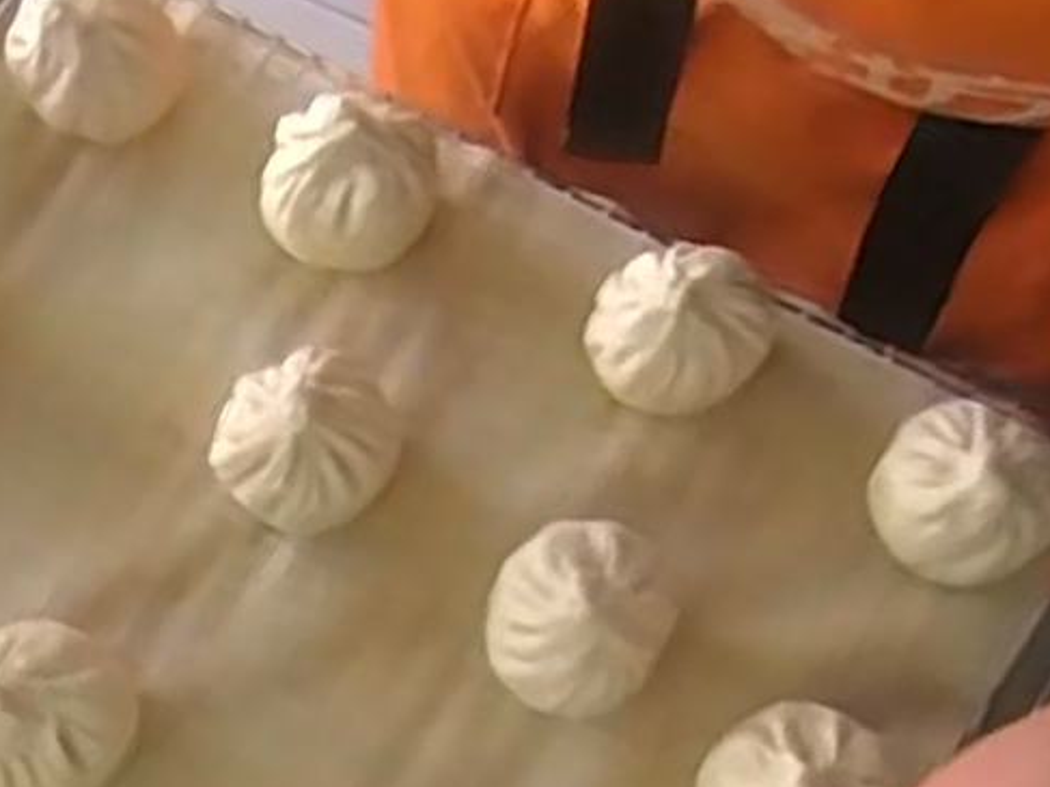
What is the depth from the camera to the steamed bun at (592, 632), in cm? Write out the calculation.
Edges: (580, 519), (580, 720)
Real span across the line of sight ~ 5.6 cm
Span in pixels = 720 - 519 = 201 px
Focal length ~ 1710 px
Distance from the camera = focal length * real span / span in pixels = 1710 * 5.6 / 201 = 47.6 cm
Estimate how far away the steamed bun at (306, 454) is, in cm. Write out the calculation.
Edges: (210, 442), (402, 442)
Real span across the line of sight ~ 5.6 cm
Span in pixels = 402 - 210 = 192 px
Distance from the camera = focal length * real span / span in pixels = 1710 * 5.6 / 192 = 49.9 cm
